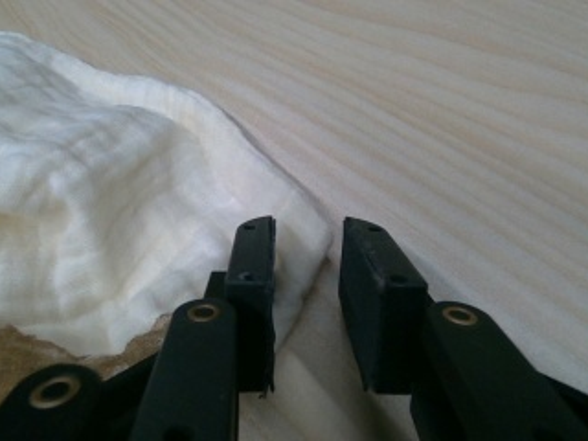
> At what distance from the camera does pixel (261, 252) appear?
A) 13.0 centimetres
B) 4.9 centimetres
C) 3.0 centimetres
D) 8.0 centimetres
D
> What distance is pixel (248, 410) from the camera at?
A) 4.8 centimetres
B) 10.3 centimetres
B
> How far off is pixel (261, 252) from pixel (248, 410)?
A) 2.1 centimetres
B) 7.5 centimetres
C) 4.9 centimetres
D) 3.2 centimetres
C
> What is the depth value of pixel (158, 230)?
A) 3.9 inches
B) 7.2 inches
A
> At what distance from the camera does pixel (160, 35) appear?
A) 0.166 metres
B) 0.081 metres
A
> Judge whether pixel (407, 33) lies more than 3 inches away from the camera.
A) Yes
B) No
A
